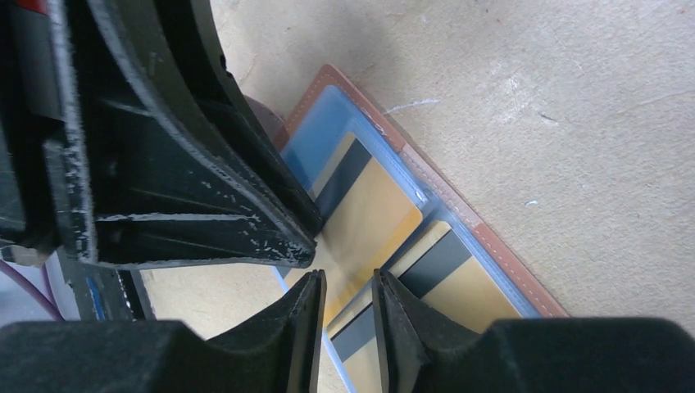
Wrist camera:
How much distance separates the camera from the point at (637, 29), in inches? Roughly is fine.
4 in, roughly.
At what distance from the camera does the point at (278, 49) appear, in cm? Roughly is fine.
19 cm.
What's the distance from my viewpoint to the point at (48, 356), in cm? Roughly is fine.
I'd estimate 3 cm.
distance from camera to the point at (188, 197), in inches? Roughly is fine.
Roughly 5 in.
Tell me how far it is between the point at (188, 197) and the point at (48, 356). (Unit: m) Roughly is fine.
Straight line: 0.10 m.
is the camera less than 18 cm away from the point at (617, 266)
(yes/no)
Yes.
